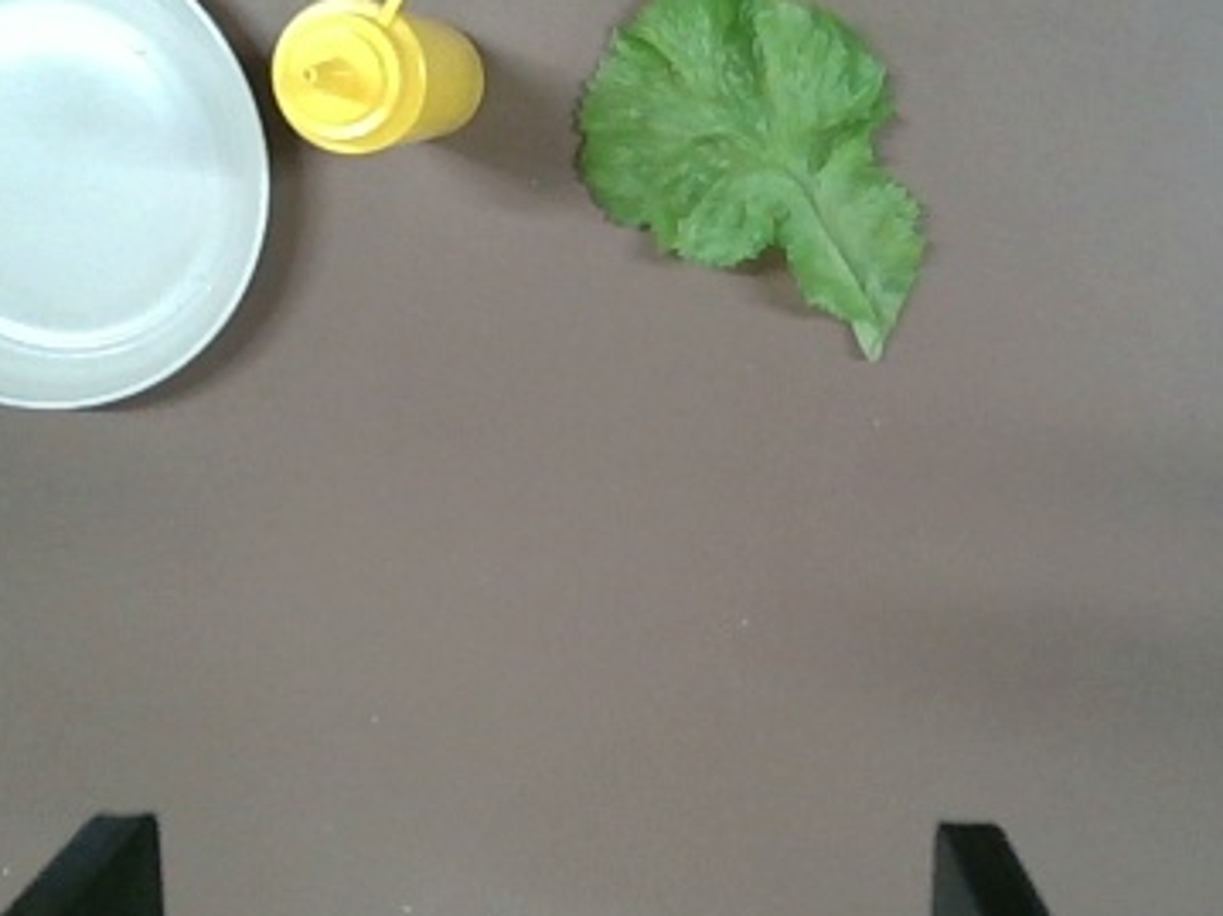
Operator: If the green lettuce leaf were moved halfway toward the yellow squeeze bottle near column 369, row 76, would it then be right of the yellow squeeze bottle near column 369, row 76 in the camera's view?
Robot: Yes
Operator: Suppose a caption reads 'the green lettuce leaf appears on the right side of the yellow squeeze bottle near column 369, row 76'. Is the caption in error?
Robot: No
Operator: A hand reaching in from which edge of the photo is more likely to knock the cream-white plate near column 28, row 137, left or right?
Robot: Left
